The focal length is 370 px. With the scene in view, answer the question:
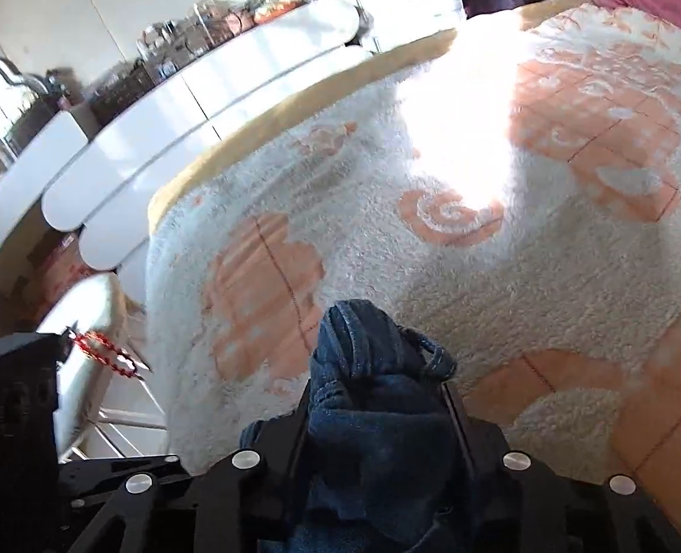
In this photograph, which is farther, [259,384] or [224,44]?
[224,44]

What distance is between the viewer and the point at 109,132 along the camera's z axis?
35.52 inches

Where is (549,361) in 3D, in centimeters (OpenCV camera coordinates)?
(9.4, 3.8, 14.3)

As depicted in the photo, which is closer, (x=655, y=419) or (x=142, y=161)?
(x=655, y=419)

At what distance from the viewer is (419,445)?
93 millimetres

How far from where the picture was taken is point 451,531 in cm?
7.6

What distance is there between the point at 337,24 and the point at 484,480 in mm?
1315

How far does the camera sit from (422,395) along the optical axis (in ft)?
0.372

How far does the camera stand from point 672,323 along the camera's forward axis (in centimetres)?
12.2

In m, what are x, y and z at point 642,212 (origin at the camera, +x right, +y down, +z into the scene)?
(0.184, -0.044, 0.165)

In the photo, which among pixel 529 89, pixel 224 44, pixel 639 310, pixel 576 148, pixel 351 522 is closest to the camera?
pixel 351 522

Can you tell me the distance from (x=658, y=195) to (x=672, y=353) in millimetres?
117

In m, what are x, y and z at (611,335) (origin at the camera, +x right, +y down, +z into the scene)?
(0.126, 0.026, 0.135)

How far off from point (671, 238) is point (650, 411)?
111mm

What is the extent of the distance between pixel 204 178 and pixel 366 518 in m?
0.413

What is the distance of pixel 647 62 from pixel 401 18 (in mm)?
1070

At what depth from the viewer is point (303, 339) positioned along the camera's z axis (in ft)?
0.673

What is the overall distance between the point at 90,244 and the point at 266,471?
1.270 m

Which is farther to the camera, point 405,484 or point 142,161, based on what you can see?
point 142,161

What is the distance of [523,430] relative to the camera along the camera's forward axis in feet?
0.423

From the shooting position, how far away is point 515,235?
0.640 ft

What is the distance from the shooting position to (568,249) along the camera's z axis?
0.174 meters

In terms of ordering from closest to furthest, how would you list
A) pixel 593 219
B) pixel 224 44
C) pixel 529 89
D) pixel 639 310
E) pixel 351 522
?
pixel 351 522 < pixel 639 310 < pixel 593 219 < pixel 529 89 < pixel 224 44
